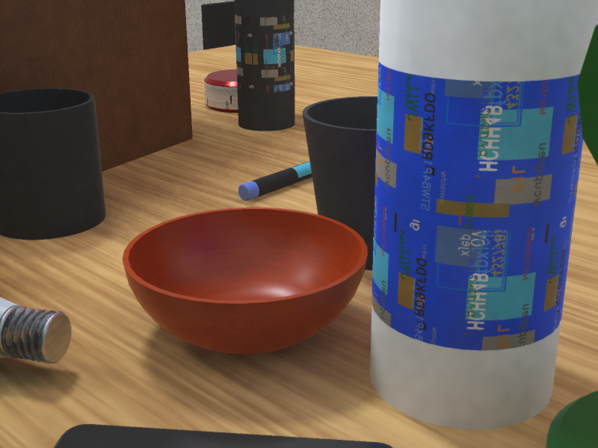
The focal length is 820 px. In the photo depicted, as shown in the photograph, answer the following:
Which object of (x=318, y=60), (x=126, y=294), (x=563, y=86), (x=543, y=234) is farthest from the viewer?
(x=318, y=60)

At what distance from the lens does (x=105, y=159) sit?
0.724 metres

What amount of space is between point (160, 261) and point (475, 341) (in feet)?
0.643

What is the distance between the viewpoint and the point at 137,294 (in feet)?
1.337

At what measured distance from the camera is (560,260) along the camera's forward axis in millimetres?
352

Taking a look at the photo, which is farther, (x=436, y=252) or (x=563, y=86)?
(x=436, y=252)

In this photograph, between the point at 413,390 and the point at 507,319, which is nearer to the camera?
the point at 507,319

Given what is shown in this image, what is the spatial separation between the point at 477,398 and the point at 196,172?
0.414 meters

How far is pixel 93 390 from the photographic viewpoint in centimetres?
39.7

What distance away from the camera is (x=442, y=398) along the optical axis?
36.2 centimetres

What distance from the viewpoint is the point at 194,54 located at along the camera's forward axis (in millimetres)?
1283

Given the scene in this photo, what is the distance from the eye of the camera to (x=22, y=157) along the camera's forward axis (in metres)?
0.554

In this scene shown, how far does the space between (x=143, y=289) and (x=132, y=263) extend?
0.043m

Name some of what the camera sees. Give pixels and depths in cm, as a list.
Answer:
- mug (49, 163): 55.9 cm
- marker (275, 181): 66.2 cm
- bowl (243, 272): 49.2 cm

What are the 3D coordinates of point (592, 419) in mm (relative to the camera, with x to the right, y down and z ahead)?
(111, 74, 312)

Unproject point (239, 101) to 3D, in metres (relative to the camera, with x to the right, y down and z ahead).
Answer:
(-0.062, -0.127, 0.855)

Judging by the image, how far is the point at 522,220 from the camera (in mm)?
331

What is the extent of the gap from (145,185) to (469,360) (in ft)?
1.311
